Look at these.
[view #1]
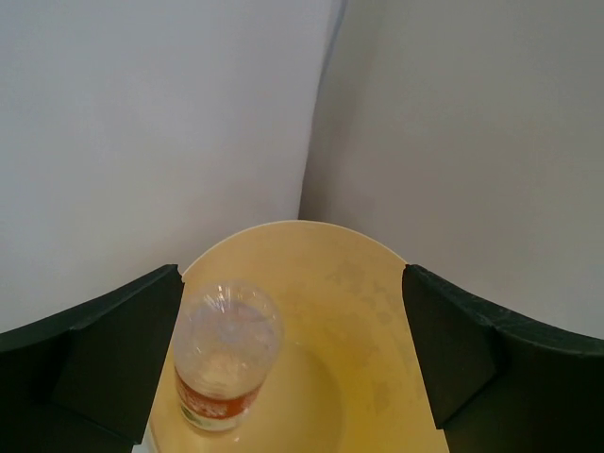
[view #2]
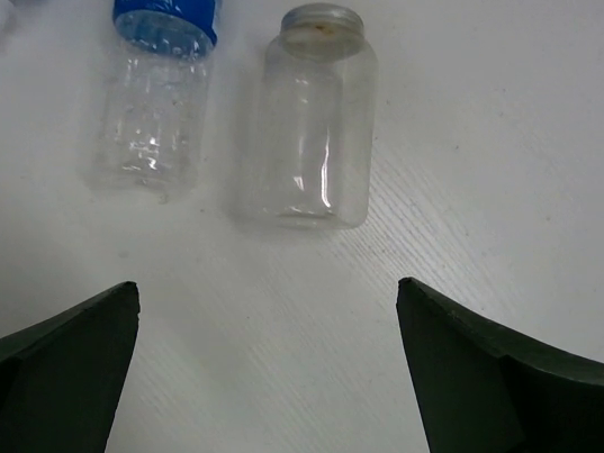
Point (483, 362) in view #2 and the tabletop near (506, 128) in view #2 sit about 29.3 cm from each other.
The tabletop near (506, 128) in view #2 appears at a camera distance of 33.5 cm.
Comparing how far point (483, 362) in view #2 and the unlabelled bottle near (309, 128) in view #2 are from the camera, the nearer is point (483, 362) in view #2.
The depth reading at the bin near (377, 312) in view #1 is 37.0 cm.
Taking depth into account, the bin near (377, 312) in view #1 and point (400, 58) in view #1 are 24.9 cm apart.
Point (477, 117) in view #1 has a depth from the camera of 32.3 cm.
